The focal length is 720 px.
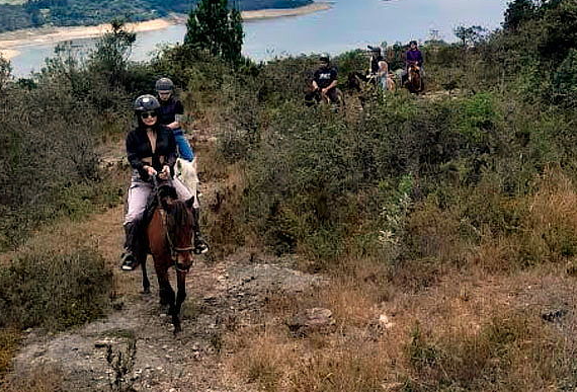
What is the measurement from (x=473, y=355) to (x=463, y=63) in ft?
51.5

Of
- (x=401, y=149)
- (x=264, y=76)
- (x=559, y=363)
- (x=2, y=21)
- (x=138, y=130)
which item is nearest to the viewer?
(x=559, y=363)

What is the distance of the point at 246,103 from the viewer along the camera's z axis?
47.9 feet

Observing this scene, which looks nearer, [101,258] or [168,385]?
[168,385]

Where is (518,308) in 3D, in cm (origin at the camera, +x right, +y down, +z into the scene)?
(222, 109, 691)

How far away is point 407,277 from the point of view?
26.1 ft

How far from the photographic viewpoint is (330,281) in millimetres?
8360

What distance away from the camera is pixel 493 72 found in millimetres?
16261

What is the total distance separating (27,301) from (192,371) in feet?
8.14

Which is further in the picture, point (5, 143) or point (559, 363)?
point (5, 143)

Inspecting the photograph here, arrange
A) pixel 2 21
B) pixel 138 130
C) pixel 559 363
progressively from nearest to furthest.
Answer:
pixel 559 363 < pixel 138 130 < pixel 2 21

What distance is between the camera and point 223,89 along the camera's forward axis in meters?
17.0

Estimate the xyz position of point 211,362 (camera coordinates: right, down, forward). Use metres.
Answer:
(-0.73, 1.57, 6.78)

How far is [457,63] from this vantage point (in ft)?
69.4

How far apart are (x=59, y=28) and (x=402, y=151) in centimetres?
3143

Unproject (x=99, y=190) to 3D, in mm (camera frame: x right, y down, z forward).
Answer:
(-3368, -90, 12829)

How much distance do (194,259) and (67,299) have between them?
2005mm

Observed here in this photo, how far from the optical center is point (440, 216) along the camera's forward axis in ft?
29.6

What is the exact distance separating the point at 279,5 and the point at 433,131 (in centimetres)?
3446

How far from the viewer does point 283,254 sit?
9.50 m

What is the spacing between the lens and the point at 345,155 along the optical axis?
10.5 metres

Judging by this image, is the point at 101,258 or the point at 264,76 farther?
the point at 264,76

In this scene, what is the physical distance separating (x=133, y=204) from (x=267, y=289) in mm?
1870
